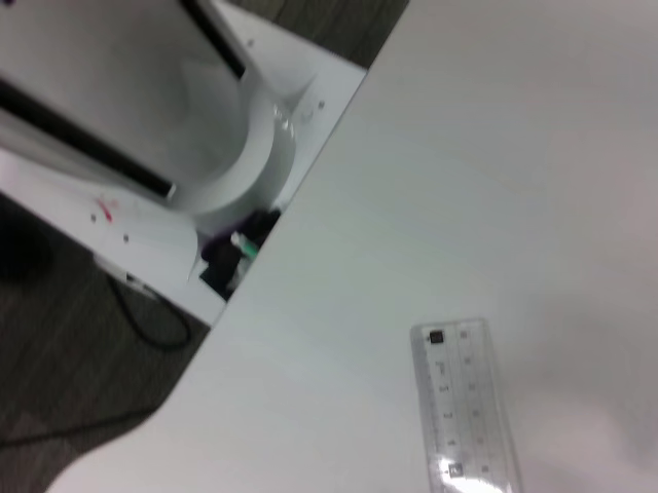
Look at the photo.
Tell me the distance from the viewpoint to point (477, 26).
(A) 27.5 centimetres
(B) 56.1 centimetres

(A)

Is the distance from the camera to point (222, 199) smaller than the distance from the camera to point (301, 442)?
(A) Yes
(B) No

(B)

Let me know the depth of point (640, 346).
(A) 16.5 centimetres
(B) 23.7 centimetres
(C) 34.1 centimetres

(B)

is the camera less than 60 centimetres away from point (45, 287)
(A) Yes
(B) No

(B)

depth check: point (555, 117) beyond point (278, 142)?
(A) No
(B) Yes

(A)

